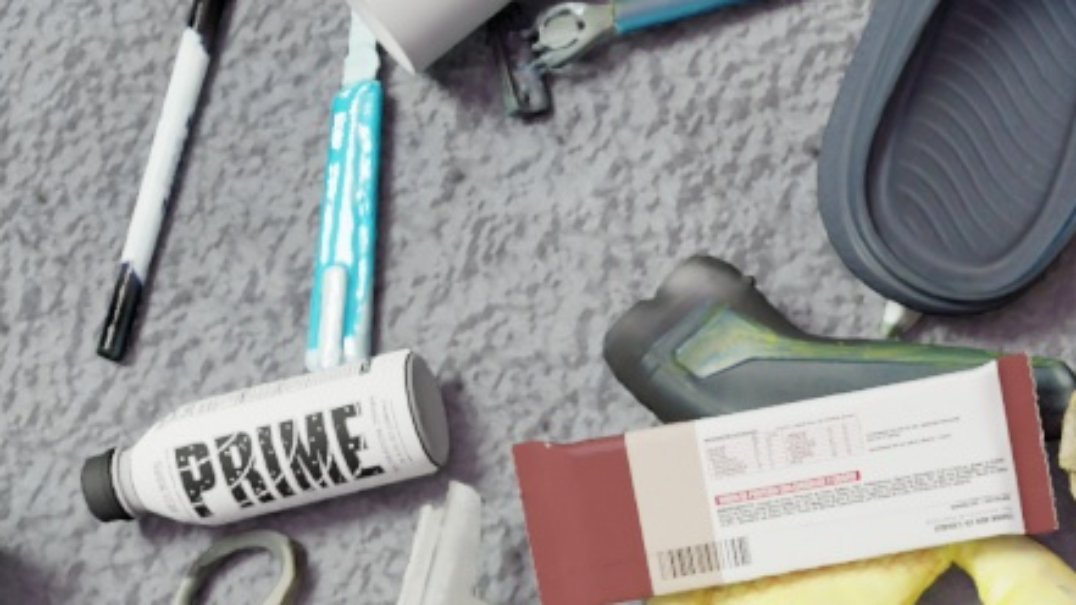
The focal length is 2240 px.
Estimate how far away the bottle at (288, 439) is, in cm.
72.8
